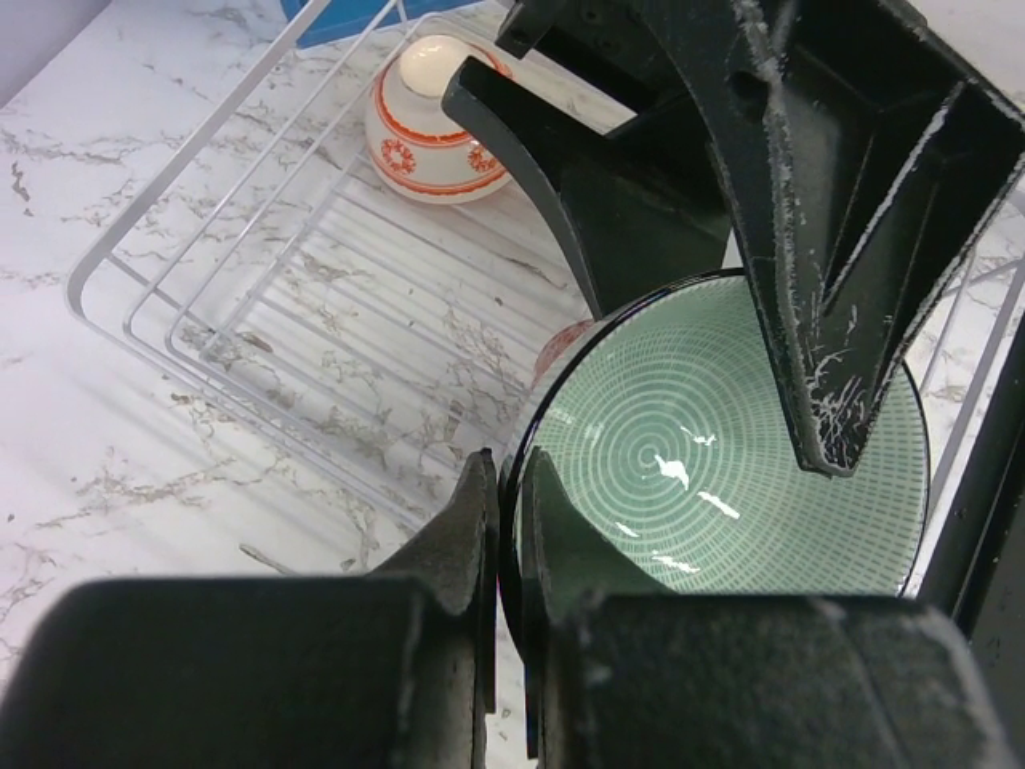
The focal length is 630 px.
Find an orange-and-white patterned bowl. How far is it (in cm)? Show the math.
Position in the image: (425, 156)
Edges: (436, 202), (438, 36)
Apparent size = sqrt((438 - 436)^2 + (202 - 36)^2) = 166 px
Real size ≈ 9.7 cm
Depth = focal length * real size / apparent size = 630 * 9.7 / 166 = 36.8 cm
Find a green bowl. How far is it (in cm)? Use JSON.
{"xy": [657, 417], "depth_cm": 16.3}
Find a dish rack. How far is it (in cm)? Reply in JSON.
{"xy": [364, 324], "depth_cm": 41.2}
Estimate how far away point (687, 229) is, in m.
0.20
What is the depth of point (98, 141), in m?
0.44
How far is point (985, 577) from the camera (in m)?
0.38
